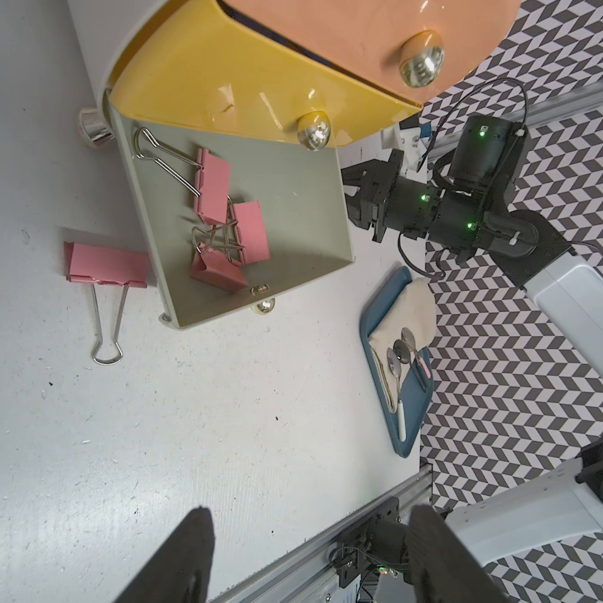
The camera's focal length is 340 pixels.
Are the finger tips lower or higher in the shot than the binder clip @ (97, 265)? Lower.
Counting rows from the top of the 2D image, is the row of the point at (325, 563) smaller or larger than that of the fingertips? Larger.
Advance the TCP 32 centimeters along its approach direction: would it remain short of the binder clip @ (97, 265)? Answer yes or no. No.
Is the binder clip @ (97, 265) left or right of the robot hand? left
